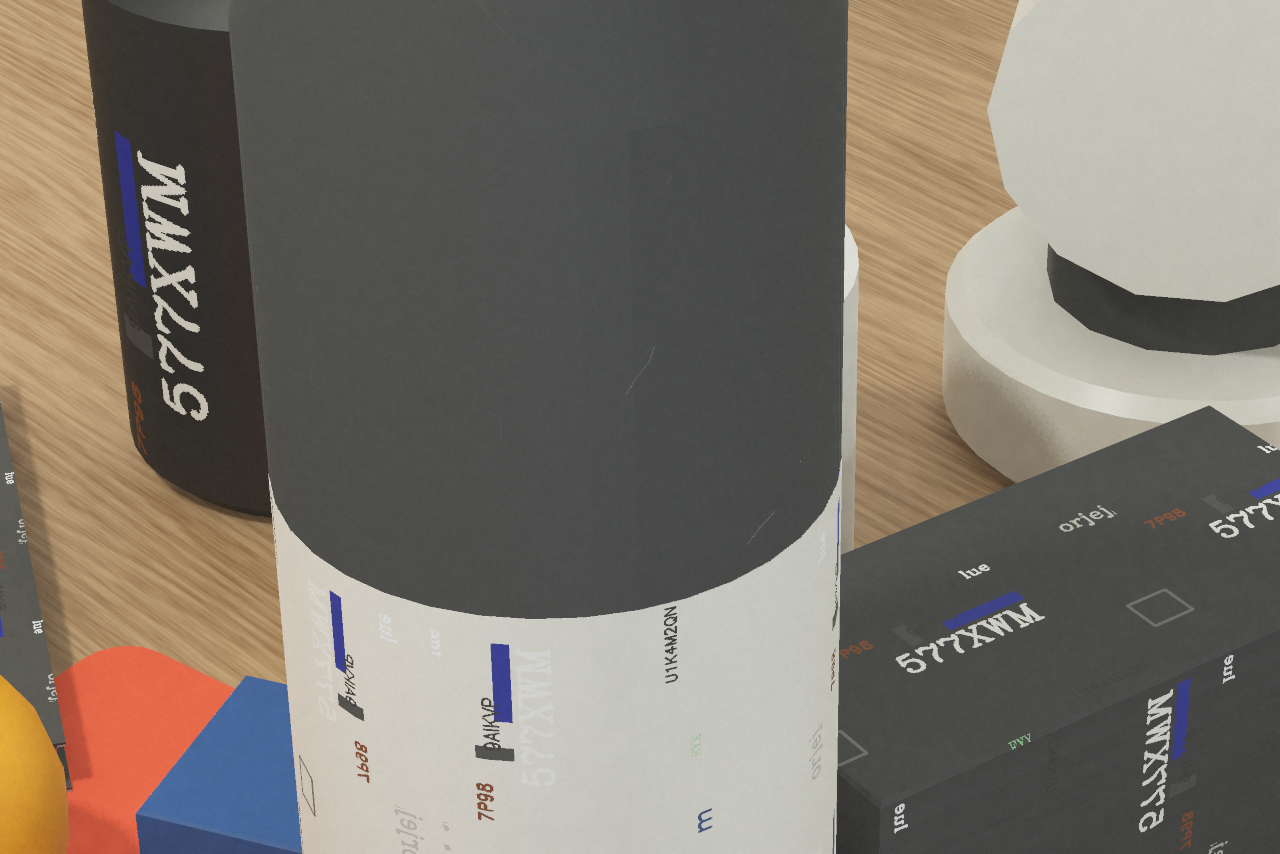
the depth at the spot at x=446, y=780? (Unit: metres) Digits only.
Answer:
0.517
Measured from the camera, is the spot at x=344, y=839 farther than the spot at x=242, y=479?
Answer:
no
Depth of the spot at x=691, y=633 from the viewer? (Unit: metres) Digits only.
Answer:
0.505
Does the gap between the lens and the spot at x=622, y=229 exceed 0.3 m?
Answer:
yes
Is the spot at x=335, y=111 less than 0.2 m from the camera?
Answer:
no
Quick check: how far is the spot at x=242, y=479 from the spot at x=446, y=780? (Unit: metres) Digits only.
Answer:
0.286
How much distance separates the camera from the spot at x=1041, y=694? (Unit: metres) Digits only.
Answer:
0.621
